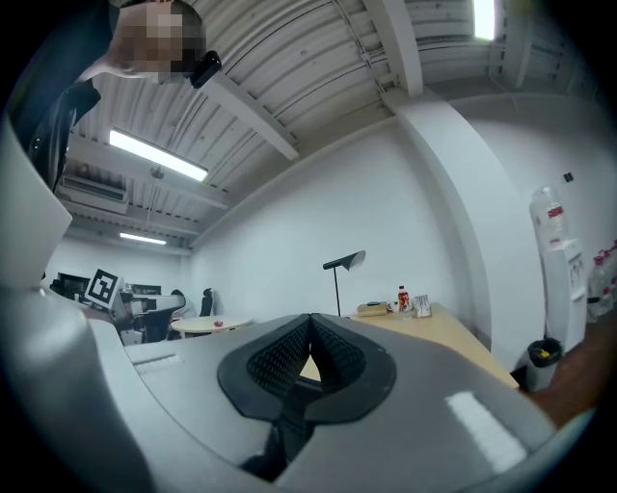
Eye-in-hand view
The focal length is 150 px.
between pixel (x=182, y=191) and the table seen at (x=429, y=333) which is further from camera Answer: Pixel (x=182, y=191).
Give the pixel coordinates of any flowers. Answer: I can't spot any flowers.
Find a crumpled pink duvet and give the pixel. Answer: I can't spot any crumpled pink duvet.
